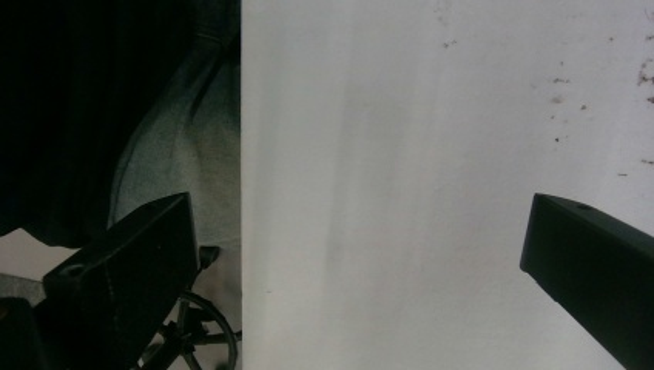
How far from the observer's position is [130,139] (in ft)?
0.968

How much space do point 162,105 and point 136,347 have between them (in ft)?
0.919

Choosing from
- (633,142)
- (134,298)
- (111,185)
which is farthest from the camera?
(111,185)

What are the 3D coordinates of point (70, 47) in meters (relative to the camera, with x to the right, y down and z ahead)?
(-0.187, -0.100, 0.243)

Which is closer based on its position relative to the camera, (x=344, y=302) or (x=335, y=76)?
(x=335, y=76)

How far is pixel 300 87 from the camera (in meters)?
0.202

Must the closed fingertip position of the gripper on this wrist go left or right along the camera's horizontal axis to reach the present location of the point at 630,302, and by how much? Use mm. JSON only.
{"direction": "right", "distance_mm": 51}

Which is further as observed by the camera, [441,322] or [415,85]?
[441,322]

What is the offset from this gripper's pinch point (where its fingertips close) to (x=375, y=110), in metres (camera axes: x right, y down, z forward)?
(0.020, -0.051, 0.087)

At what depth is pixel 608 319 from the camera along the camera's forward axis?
71mm

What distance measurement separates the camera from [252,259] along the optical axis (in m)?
0.224

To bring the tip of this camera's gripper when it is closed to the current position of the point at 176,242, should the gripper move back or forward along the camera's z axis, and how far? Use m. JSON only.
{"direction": "back", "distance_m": 0.029}

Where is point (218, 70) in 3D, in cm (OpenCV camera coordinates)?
(-10.7, -11.3, 32.9)

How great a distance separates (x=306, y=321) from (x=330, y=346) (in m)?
0.024

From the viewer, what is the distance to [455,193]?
20.1 cm

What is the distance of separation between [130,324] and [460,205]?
0.597 feet

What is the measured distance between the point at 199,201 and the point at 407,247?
192mm

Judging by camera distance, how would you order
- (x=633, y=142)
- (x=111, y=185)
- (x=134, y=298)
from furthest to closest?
(x=111, y=185) > (x=633, y=142) > (x=134, y=298)

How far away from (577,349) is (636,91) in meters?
0.156

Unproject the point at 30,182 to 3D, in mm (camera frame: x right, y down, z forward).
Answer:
(-238, -1, 267)

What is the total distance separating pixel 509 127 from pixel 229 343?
88.7 centimetres

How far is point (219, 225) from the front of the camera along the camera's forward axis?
313 mm

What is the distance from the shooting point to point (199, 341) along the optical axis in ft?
2.840

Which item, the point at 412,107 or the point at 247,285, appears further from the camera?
the point at 247,285

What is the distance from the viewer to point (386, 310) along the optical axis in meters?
0.219

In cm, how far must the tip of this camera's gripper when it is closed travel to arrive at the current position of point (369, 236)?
10.5

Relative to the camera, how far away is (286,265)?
222 mm
